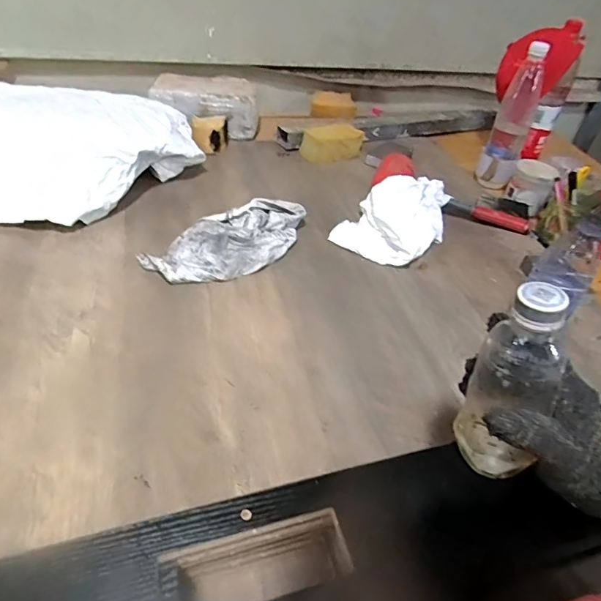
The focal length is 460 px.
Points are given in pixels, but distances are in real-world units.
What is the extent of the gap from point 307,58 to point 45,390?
3.704 feet

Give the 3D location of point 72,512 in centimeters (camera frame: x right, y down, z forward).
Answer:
(-21.6, 20.1, 43.5)

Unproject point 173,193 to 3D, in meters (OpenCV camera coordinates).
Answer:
(-0.242, -0.204, 0.879)

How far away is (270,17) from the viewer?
1145 mm

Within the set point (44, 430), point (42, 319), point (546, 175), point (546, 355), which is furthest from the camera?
point (546, 175)

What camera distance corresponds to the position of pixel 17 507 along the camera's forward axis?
0.433m

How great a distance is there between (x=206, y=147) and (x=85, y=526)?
31.23 inches

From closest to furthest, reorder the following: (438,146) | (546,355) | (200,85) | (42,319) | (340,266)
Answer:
(546,355) → (42,319) → (340,266) → (200,85) → (438,146)

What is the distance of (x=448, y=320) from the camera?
0.690 meters

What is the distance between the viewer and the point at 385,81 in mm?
1285

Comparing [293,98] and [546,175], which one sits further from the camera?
[293,98]

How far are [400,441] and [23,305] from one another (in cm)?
51.9

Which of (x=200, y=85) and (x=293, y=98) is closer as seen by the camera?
(x=200, y=85)

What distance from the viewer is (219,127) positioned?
973 mm

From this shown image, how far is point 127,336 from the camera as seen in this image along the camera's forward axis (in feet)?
1.948

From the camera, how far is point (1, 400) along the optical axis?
1.647 feet

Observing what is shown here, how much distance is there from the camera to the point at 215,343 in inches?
23.64

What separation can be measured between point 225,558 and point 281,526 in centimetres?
4.4

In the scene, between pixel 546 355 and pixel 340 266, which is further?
pixel 340 266

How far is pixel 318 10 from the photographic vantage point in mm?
1088

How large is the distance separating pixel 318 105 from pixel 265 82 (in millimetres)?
158

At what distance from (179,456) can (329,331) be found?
256mm

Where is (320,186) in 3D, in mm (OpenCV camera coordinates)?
(41, -236, 946)
